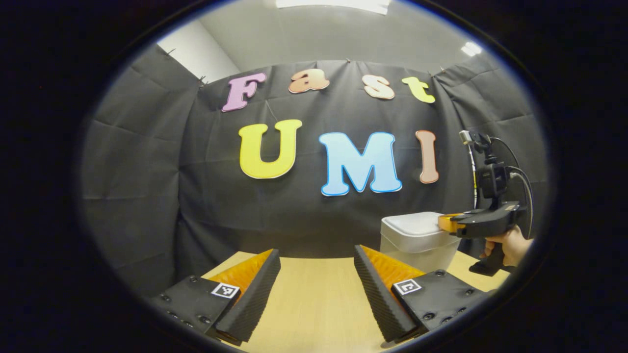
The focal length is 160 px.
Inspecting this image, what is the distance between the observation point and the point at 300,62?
2.911 ft

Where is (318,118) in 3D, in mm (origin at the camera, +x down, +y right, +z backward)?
(-397, 32, -838)

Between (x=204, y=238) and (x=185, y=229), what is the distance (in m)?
0.192

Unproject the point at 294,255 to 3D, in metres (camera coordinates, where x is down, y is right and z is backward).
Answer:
(0.480, -0.103, -0.776)

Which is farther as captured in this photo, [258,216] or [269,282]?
[258,216]

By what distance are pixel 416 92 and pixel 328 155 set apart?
0.915 meters

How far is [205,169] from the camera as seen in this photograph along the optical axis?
2.736 ft

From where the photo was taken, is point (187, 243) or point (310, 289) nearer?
point (310, 289)

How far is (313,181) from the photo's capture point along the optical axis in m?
0.791

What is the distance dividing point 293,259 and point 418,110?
1321 mm

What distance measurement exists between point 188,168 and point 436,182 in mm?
1642

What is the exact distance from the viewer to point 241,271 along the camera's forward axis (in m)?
0.095

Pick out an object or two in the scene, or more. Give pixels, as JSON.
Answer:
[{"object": "black cloth wall", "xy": [147, 186]}, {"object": "bright light strip", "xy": [333, 0]}]

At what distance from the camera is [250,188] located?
806 mm

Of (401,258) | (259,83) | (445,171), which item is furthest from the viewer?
(259,83)

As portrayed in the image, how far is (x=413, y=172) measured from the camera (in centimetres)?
76.3

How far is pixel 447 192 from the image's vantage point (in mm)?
738

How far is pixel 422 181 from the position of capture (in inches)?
29.94
